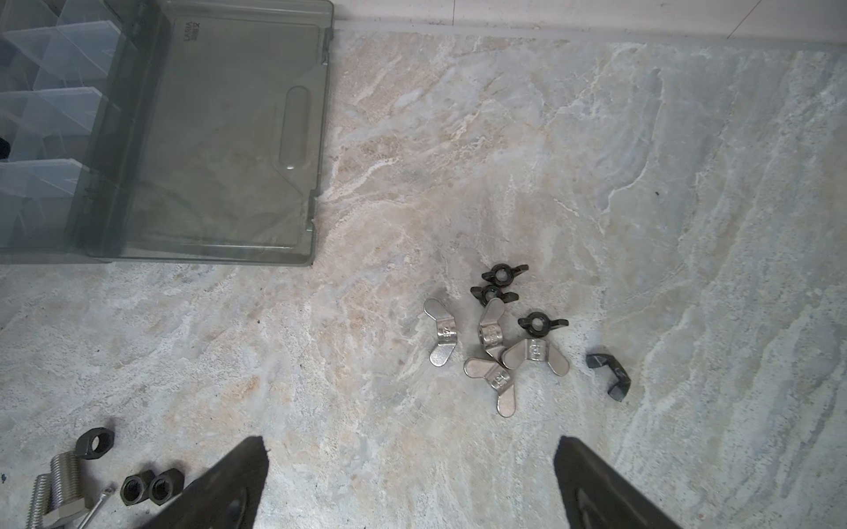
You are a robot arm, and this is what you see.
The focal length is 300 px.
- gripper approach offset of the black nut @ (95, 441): 10.9 cm.
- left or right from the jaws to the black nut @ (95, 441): Left.
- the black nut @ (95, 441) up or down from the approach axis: Down.
